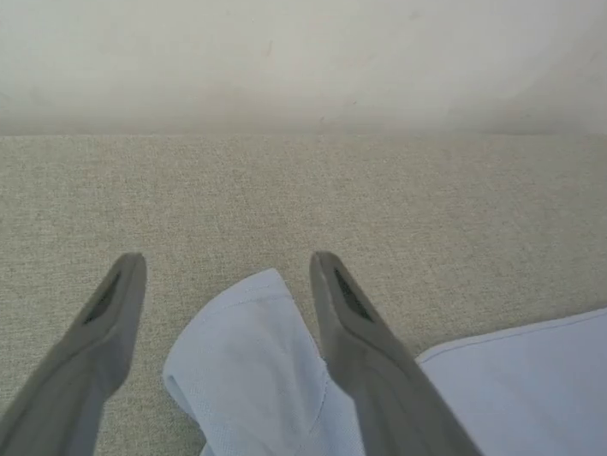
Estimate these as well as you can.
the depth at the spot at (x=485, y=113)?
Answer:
About 550 mm
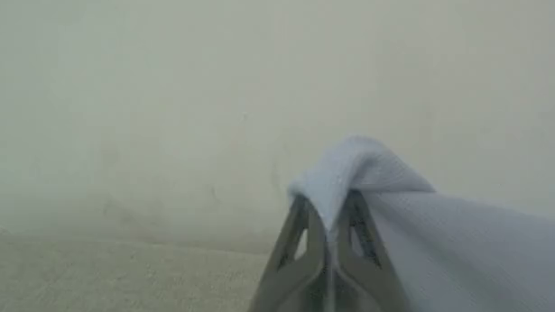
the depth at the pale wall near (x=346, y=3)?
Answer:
About 327 mm
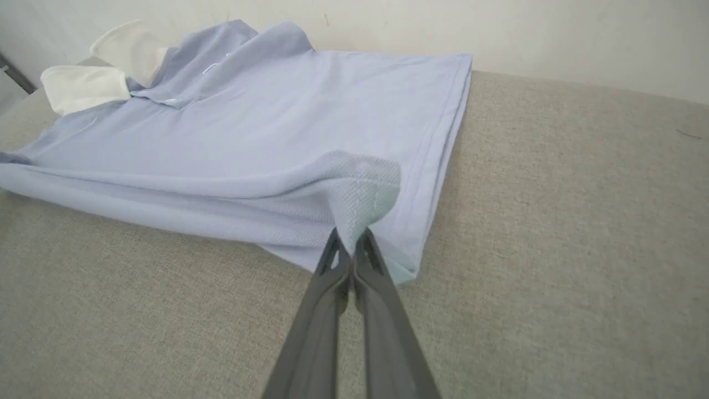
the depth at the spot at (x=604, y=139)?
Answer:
About 228 mm
